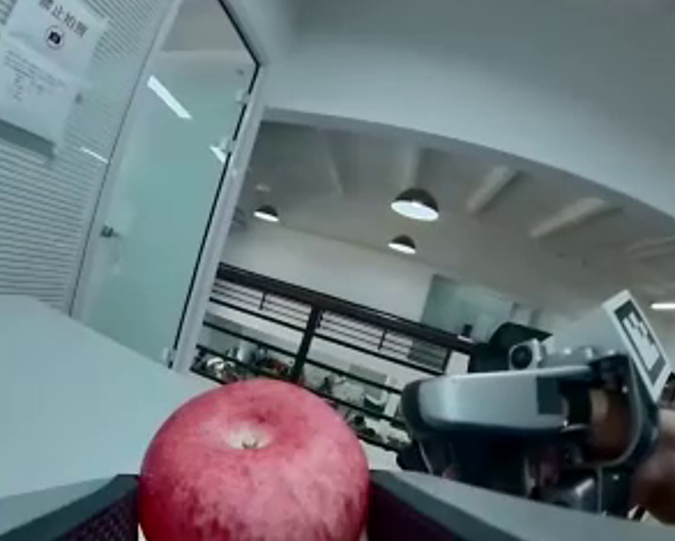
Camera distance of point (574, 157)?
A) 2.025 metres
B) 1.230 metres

A

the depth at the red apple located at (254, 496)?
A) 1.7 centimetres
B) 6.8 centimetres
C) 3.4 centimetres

B

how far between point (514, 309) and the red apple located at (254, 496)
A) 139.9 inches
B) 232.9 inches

B

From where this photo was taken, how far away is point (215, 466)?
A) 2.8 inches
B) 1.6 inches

A

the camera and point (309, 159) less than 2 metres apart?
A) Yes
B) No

B

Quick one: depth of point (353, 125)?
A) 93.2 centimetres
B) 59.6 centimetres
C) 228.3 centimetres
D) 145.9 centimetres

C

